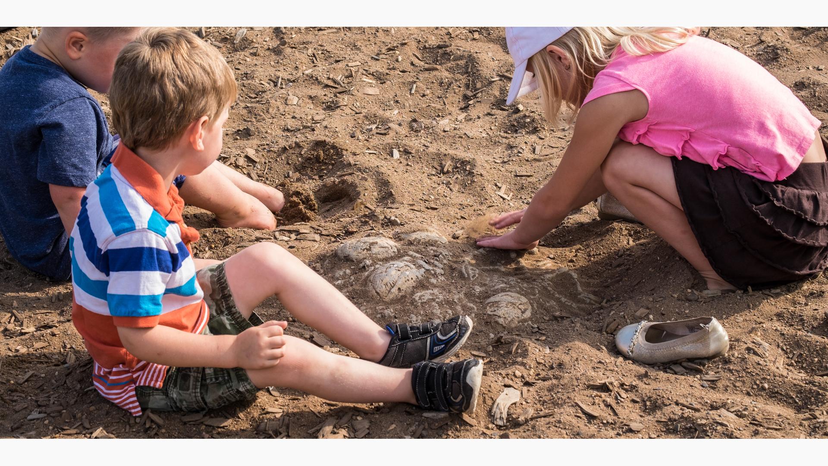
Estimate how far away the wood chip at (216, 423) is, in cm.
243.6
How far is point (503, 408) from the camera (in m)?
2.482
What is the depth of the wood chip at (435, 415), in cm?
243.8
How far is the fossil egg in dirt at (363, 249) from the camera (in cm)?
332.6
